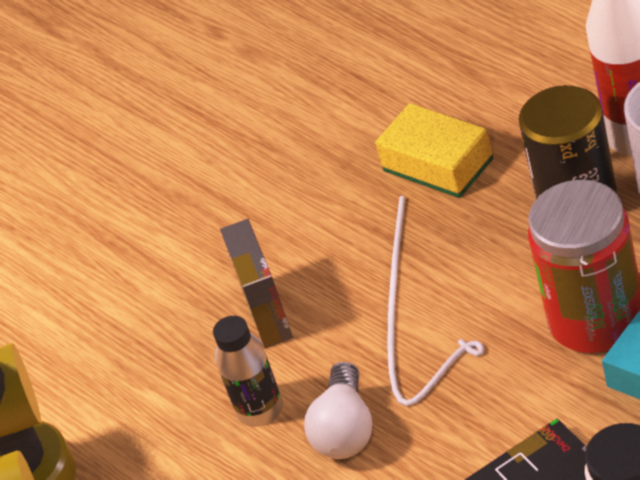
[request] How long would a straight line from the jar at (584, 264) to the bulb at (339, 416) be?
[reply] About 0.24 meters.
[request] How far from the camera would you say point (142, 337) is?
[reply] About 2.11 meters.
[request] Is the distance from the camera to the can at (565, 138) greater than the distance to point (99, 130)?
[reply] No.
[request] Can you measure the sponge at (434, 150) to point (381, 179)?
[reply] About 0.07 meters.
